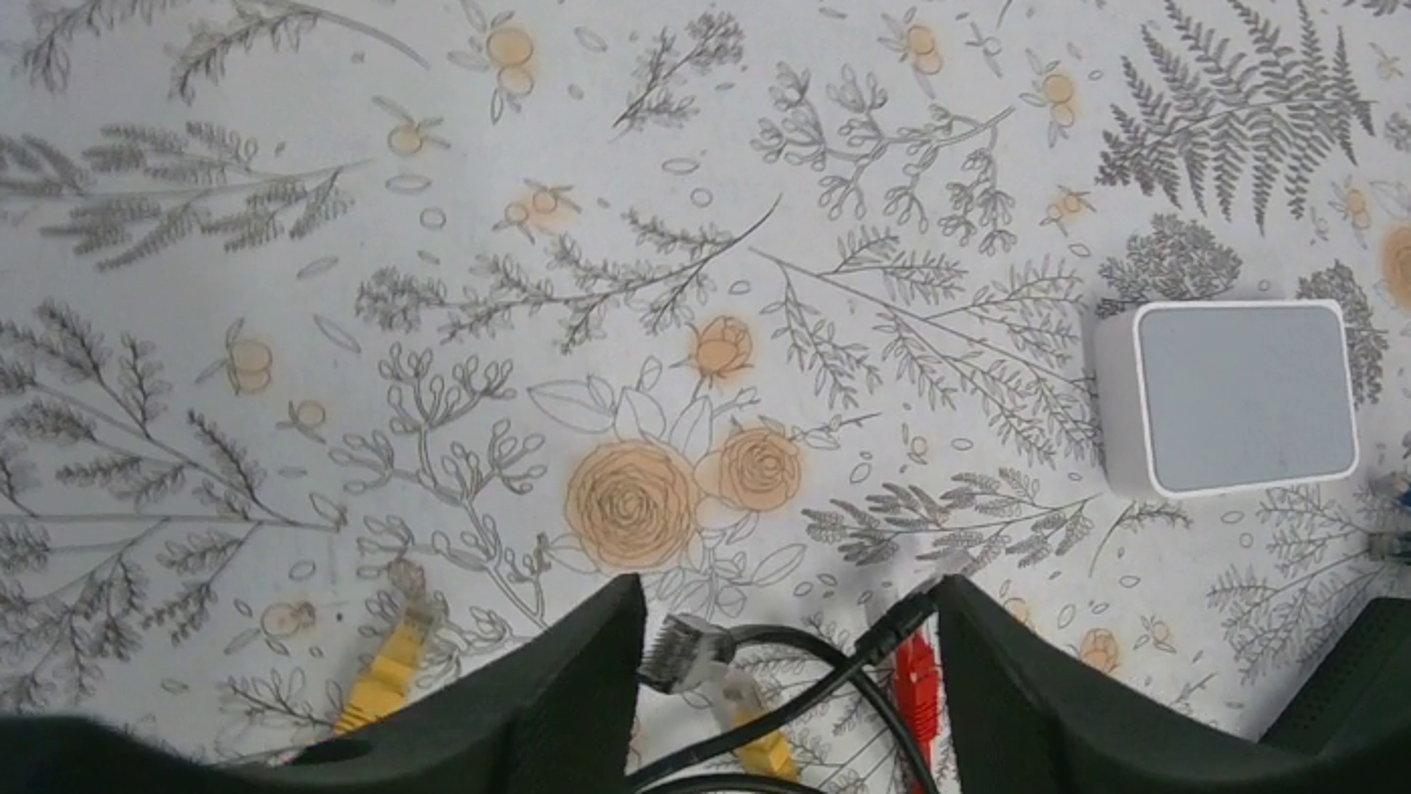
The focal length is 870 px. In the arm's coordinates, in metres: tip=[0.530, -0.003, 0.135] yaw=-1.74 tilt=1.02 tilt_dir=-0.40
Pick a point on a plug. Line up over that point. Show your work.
Plug: at (691, 647)
Where the gripper would land: (663, 574)
Gap right in the picture ≈ 0.009 m
Gap up in the picture ≈ -0.021 m
Picture right, in the arm's axes = (cos(yaw), sin(yaw)) = (cos(-1.74), sin(-1.74)) = (-0.168, -0.986)
Picture up, in the arm's axes = (-sin(yaw), cos(yaw)) = (0.986, -0.168)
Move = gap right × picture right + gap up × picture up = 0.009 × (-0.168, -0.986) + (-0.021) × (0.986, -0.168) = (-0.022, -0.005) m
Target = tip + move = (0.530, -0.003) + (-0.022, -0.005) = (0.508, -0.008) m
Distance to move = √((-0.022)² + (-0.005)²) = 0.023 m
Already lined up (within 0.02 m)? 0.023 ≥ 0.02, so no
